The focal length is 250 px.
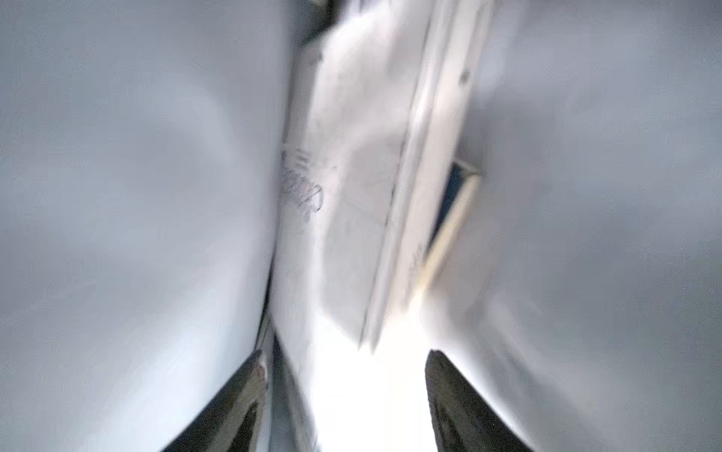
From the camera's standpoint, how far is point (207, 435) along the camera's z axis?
0.056 m

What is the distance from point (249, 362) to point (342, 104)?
0.335 ft

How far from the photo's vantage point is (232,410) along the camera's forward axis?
65mm

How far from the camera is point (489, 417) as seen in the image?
0.066 m

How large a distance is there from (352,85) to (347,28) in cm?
2.6

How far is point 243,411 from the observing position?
0.229 feet

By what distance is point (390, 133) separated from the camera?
3.56 inches

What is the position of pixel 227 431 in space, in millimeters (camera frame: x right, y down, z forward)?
(-29, 48, 61)

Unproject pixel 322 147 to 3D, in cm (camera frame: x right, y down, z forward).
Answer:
(-1.4, -3.5, 13.2)

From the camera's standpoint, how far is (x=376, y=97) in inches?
3.78

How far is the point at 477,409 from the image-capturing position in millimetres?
67

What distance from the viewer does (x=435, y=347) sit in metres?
0.113

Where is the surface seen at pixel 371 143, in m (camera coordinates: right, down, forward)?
(0.008, -0.028, 0.099)

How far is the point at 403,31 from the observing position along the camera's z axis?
0.280ft
